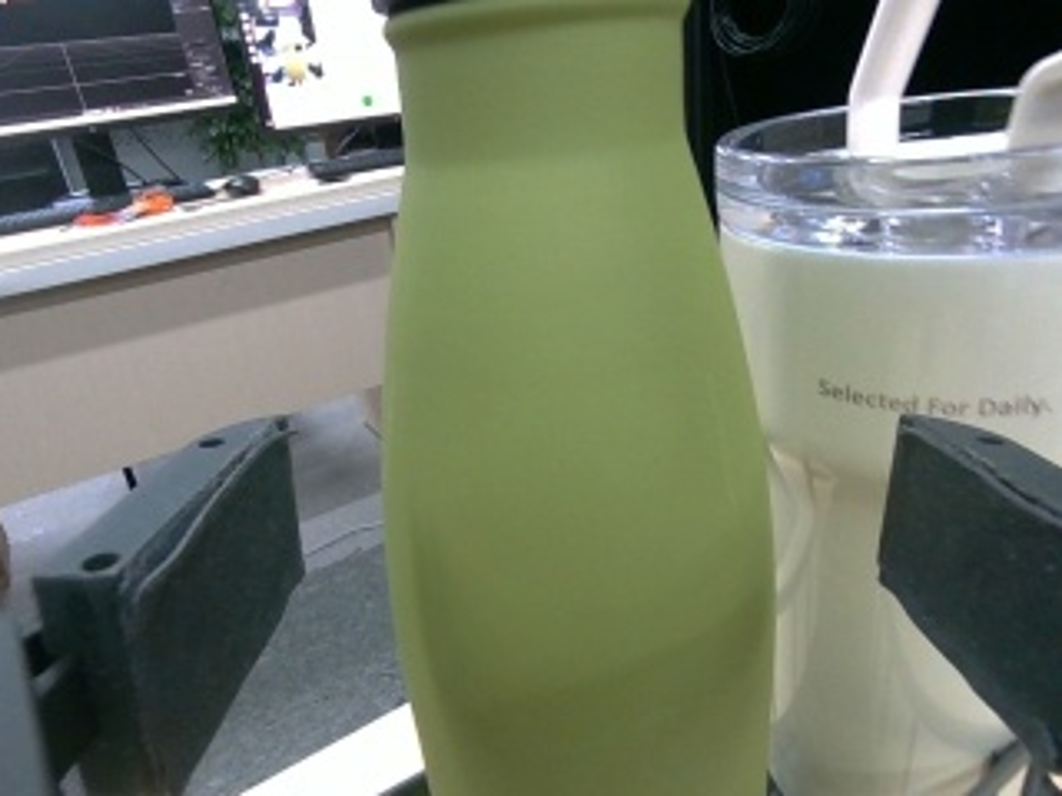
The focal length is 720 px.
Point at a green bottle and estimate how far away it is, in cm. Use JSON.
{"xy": [575, 489], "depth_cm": 9.3}
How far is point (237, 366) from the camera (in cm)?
138.8
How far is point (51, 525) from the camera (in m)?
1.80
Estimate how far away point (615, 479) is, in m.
0.09
